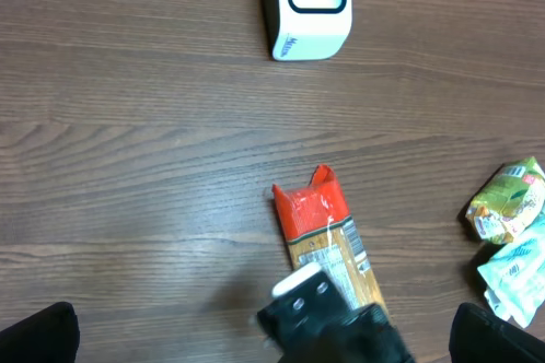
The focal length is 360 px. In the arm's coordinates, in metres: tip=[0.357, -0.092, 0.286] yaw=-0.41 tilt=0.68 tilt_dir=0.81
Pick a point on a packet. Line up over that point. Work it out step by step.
Packet: at (319, 227)
Where the gripper would land: (181, 277)
Gap right in the image ≈ 0.145 m
Gap up in the image ≈ 0.053 m
Image right, in the arm's axes = (cos(yaw), sin(yaw)) = (cos(-0.41), sin(-0.41)) = (0.917, -0.399)
Image up, in the arm's axes = (-sin(yaw), cos(yaw)) = (0.399, 0.917)
Move = gap right × image right + gap up × image up = 0.145 × (0.917, -0.399) + 0.053 × (0.399, 0.917) = (0.154, -0.009) m
New position = tip + move = (0.357, -0.092) + (0.154, -0.009) = (0.511, -0.101) m
Distance to move = √(0.154² + (-0.009)²) = 0.154 m
Lined up already (within 0.02 m)? 0.154 ≥ 0.02, so no
